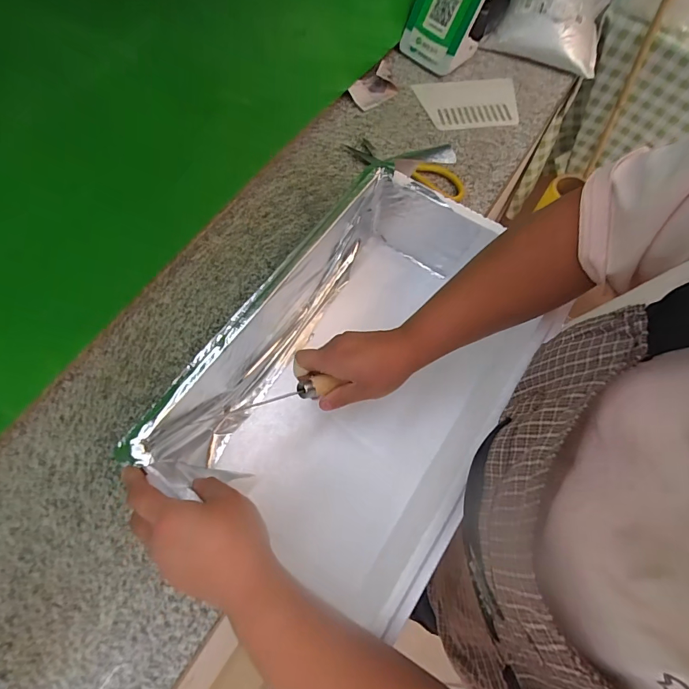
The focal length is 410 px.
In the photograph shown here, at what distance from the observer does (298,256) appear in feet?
1.438

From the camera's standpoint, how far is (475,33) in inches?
32.42

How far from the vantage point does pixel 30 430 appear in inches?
18.91

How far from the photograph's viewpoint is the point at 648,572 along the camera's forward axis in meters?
0.181

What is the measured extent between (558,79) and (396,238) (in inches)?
20.35

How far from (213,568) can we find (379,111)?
2.498 ft

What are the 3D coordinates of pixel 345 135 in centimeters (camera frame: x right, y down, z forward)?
(0.3, -36.5, 72.1)

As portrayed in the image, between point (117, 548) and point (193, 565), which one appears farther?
point (117, 548)

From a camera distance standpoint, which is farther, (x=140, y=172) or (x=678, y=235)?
(x=140, y=172)

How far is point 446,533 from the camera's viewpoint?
0.340 m

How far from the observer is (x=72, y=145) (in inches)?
29.01

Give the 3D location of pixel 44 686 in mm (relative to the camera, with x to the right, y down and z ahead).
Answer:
(-285, 324, 390)

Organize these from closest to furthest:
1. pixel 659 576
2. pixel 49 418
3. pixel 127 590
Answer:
pixel 659 576 < pixel 127 590 < pixel 49 418

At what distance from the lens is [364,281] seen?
56.7 centimetres

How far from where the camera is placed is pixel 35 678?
0.392 meters

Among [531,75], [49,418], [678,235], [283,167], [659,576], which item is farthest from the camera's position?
[531,75]

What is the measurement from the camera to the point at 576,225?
0.329 metres

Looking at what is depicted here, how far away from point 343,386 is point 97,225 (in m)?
0.757

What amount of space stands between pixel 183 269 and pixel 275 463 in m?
0.306

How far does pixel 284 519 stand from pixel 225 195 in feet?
2.450

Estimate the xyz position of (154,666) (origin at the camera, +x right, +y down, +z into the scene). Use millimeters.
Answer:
(-186, 316, 403)

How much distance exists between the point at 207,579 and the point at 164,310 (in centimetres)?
36.9

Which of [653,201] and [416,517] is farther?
[416,517]
